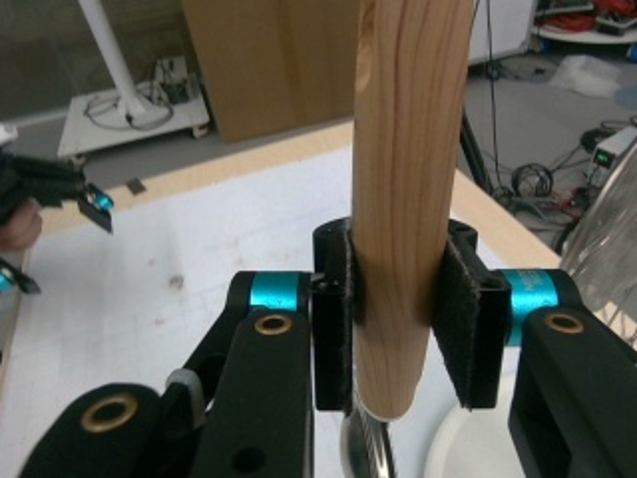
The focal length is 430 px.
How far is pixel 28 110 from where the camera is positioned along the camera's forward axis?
249.1 centimetres

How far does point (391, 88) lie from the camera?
7.5cm

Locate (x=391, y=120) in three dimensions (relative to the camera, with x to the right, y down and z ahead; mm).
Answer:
(13, -21, 77)

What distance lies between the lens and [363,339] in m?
0.104

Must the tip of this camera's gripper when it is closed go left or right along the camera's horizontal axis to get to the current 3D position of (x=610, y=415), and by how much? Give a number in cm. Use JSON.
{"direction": "right", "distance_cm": 1.9}

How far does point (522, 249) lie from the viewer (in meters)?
0.480

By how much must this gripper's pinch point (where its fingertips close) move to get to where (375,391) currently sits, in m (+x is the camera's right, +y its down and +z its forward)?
(-0.001, 0.033, 0.004)

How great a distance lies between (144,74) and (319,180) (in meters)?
2.273

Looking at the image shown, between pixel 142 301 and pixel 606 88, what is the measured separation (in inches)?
94.79

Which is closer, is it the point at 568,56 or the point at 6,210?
the point at 6,210

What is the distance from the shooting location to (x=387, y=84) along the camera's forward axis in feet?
0.245

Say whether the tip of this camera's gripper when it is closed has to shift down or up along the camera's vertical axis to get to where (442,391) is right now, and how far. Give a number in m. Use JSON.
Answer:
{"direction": "down", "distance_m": 0.119}

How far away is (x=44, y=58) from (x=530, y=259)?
2.718 meters

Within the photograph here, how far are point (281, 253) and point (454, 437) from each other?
0.274 metres

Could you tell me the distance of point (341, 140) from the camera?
28.26 inches

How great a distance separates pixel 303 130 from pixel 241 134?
29.2 cm

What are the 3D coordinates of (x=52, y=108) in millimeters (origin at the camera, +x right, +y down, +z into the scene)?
(-1499, -738, 2526)

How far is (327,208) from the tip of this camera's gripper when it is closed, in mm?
453

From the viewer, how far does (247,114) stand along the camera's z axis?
200.9 cm

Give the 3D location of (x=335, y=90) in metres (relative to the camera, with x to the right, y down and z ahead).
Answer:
(0.082, -0.701, 2.040)

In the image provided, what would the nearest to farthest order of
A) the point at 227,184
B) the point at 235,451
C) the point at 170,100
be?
the point at 235,451
the point at 227,184
the point at 170,100

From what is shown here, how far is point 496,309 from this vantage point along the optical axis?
7.5 centimetres

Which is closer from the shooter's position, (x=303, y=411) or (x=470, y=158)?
(x=303, y=411)

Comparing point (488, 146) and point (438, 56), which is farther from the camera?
point (488, 146)

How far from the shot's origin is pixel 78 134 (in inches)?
83.61

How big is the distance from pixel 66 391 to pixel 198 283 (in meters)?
0.155

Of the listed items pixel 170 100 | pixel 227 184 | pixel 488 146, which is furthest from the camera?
pixel 170 100
